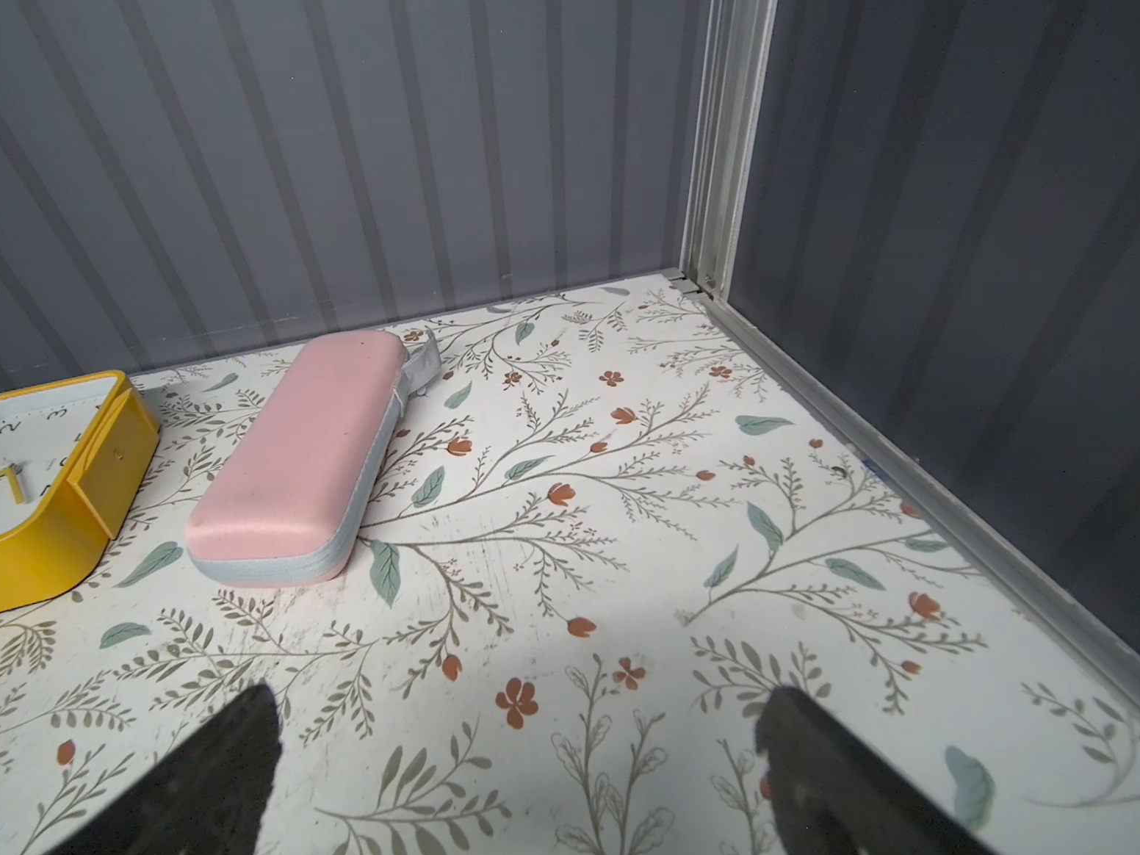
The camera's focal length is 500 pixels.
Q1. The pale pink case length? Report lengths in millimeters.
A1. About 173 millimetres

